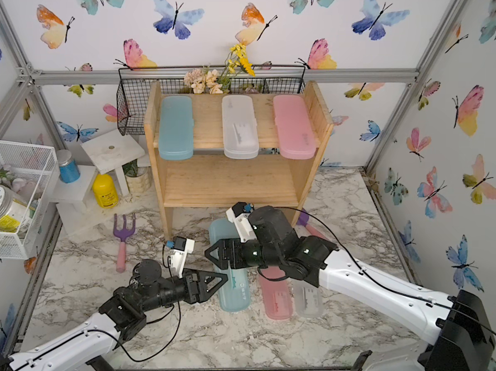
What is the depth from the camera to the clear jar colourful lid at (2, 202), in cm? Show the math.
True size ≈ 7.0 cm
Edges: (1, 218), (2, 186)
Size in the image = √((2 − 1)² + (218 − 186)²) = 32 px
Focal length ≈ 310 px
Depth = focal length × true size ÷ size in the image = 310 × 7.0 ÷ 32 = 67.8 cm
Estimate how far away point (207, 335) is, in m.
0.844
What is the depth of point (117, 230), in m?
1.054
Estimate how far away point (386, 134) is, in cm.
112.0
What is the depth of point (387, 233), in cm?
105.1
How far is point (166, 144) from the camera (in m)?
0.689
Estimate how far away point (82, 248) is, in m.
1.012
